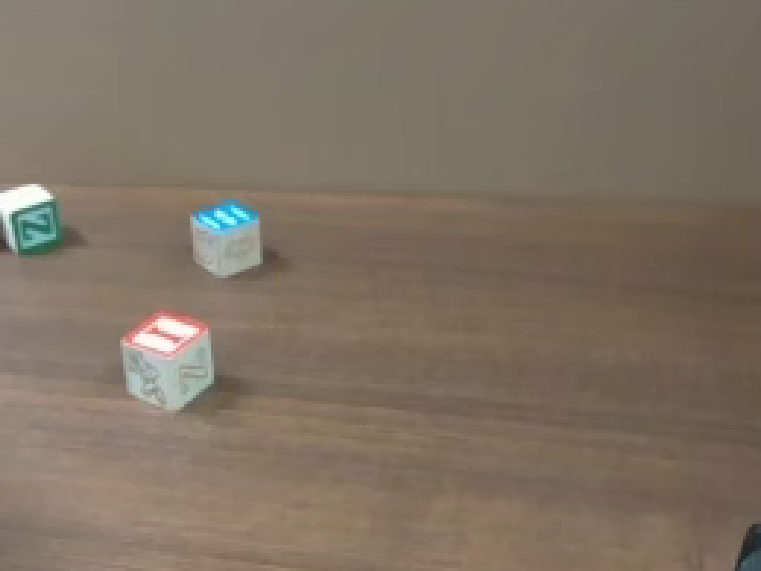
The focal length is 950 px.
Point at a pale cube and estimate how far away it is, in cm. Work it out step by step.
Position in the image: (168, 344)
Edges: (166, 314), (166, 408)
Span in pixels = 408 − 314 = 94 px
True span ≈ 4.2 cm
Depth = focal length × true span / span in pixels = 950 × 4.2 / 94 = 42.4 cm
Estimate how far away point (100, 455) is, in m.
0.399
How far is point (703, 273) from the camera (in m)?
0.507
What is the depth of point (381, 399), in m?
0.422
